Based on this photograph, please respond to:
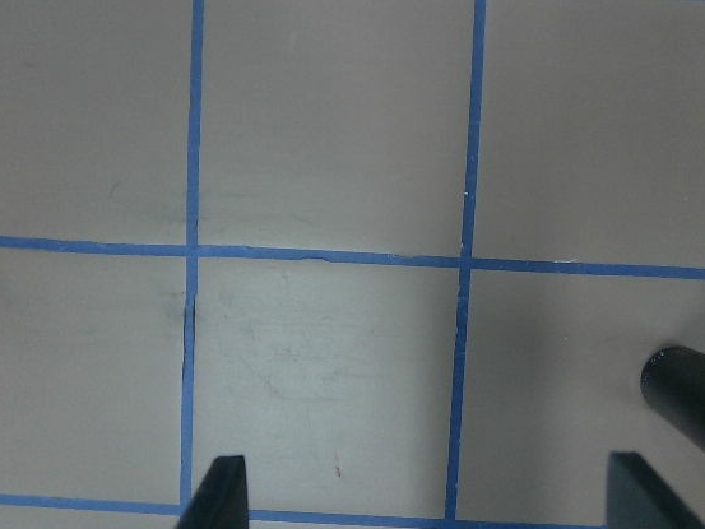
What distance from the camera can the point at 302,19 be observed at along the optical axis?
0.50 metres

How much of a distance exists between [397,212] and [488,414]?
0.20 metres

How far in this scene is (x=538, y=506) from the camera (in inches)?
20.89

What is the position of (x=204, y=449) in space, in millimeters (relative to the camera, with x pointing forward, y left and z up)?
(543, 133, -167)

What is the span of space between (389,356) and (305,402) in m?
0.09

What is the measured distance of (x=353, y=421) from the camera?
0.53m

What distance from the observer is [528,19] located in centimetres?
49.2

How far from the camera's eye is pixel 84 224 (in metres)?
0.53

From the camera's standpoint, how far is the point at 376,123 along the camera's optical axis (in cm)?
50.7

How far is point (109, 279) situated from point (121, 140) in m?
0.12

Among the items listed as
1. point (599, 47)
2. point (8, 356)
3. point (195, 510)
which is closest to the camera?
point (195, 510)

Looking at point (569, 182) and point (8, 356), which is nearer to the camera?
point (569, 182)

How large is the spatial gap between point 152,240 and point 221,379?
0.451 feet

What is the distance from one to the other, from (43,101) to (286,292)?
26.8cm

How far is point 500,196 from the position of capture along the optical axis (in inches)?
19.96

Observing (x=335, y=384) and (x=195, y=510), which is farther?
(x=335, y=384)

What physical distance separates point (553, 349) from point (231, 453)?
0.996ft

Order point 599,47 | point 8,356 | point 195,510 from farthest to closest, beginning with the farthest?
point 8,356 → point 599,47 → point 195,510

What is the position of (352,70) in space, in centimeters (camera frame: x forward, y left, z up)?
(50.4, 0.0, 16.7)

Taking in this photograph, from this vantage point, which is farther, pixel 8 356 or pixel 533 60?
pixel 8 356

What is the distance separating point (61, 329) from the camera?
0.54 m

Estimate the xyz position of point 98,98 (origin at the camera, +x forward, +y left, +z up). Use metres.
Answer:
(0.519, 0.220, 0.144)

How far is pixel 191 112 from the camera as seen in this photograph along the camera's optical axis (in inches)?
20.29
